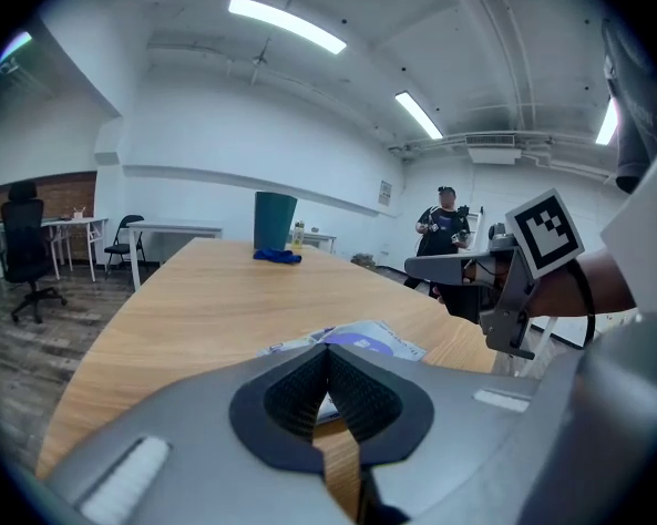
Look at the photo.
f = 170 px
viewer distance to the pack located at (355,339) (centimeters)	21.2
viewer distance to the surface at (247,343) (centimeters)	20.6
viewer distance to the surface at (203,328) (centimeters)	20.8
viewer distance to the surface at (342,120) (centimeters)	269.0
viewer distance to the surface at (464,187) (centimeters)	289.6
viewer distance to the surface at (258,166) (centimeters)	224.4
